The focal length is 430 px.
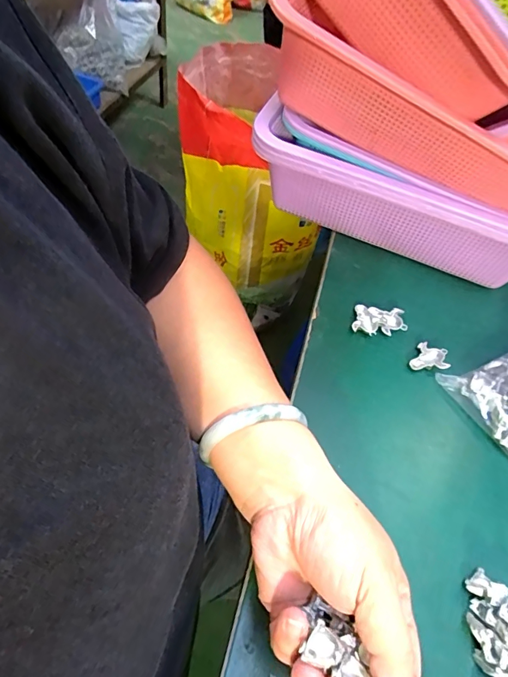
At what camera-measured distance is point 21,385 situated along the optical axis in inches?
5.50

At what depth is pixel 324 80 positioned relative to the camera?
338 mm

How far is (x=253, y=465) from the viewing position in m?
0.236

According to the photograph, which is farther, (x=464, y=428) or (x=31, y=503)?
(x=464, y=428)

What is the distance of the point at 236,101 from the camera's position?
36.44 inches

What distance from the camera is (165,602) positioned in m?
0.198

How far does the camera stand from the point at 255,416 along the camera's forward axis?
0.795ft

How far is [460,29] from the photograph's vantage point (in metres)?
0.257

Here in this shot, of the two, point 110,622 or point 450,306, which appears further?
point 450,306

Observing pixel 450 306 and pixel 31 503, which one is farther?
pixel 450 306

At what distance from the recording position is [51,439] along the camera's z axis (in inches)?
5.69

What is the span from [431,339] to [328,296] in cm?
9.8

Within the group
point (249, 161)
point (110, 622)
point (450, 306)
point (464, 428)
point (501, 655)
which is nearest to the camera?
point (110, 622)

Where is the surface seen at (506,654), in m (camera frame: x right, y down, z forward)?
(0.141, 0.177, 0.241)

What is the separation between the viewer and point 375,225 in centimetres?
40.5

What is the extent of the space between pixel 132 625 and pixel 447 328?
0.336 metres

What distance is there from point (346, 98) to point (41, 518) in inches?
13.82

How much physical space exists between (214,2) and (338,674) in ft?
9.132

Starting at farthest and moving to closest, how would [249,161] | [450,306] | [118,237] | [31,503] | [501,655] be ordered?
[249,161] → [450,306] → [501,655] → [118,237] → [31,503]

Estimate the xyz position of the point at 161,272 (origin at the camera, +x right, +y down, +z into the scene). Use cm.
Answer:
(-5.8, -4.2, 27.1)

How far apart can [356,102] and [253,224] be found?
579mm

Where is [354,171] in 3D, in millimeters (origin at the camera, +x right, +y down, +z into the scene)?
(84, -140, 361)

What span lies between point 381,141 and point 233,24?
8.393ft
